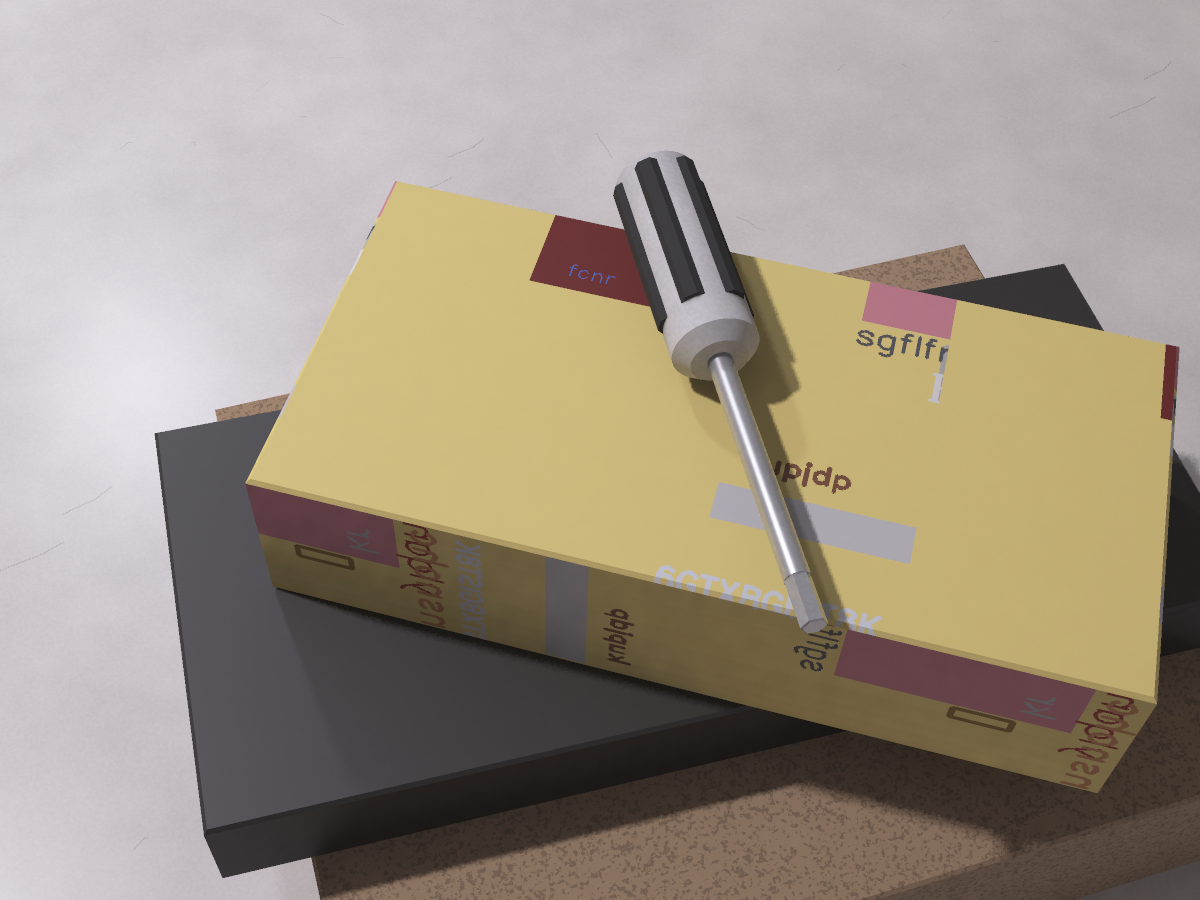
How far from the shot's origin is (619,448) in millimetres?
307

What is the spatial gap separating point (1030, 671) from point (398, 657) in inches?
4.92

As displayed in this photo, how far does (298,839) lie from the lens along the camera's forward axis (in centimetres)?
31.2

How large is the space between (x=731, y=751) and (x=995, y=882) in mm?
63

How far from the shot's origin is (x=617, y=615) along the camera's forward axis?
0.303m

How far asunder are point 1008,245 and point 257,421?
9.98 inches

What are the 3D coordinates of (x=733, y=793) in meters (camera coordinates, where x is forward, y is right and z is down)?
(0.332, 0.028, 0.072)

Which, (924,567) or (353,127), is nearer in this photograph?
(924,567)

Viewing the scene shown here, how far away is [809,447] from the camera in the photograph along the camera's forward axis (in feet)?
1.012

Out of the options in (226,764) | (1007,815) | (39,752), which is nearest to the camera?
(226,764)

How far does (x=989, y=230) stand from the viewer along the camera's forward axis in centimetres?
49.8

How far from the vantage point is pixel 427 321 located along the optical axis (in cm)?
32.5

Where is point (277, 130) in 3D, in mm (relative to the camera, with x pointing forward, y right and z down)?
(516, -106, -105)

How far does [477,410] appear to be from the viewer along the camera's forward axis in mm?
312

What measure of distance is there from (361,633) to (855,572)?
10.3 cm

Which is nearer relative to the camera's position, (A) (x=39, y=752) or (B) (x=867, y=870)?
(B) (x=867, y=870)

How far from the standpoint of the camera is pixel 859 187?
1.666 ft
